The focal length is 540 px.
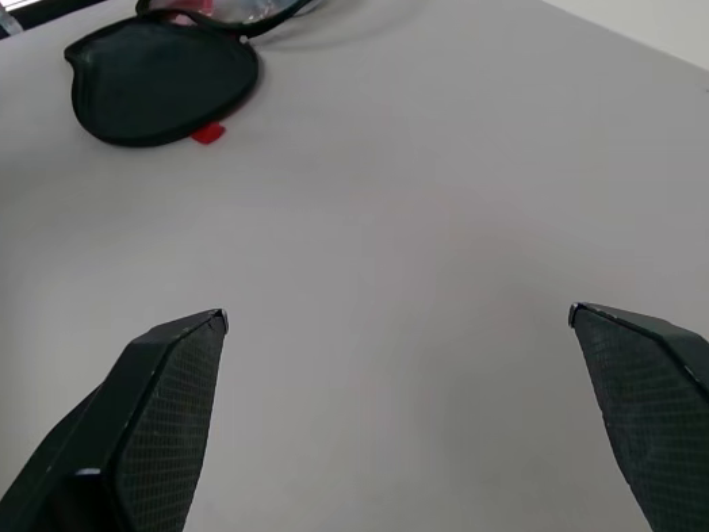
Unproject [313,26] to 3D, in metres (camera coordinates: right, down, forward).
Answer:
(-0.037, -0.216, 0.484)

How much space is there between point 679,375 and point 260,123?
37.0cm

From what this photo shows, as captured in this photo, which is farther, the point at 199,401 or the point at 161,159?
the point at 161,159

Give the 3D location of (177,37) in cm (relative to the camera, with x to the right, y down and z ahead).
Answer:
(-16.2, -20.9, 48.7)

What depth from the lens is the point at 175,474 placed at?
7.4 cm

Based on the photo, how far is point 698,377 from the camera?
0.231 ft

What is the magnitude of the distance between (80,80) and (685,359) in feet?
1.680

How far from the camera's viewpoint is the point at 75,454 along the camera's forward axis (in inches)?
2.32

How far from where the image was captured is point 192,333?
0.277 feet

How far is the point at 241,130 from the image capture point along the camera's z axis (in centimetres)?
39.9

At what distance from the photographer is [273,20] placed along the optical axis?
1.541ft

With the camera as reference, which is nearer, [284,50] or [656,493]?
[656,493]

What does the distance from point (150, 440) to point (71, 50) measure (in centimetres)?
54.5

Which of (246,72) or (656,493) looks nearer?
(656,493)

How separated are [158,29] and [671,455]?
0.547 metres

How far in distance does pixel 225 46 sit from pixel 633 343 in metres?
0.456

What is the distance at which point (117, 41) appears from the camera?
499mm

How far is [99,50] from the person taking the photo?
0.492 m

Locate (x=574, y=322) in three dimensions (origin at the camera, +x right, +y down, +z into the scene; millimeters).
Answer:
(45, 12, 109)

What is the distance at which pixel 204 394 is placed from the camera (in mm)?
91
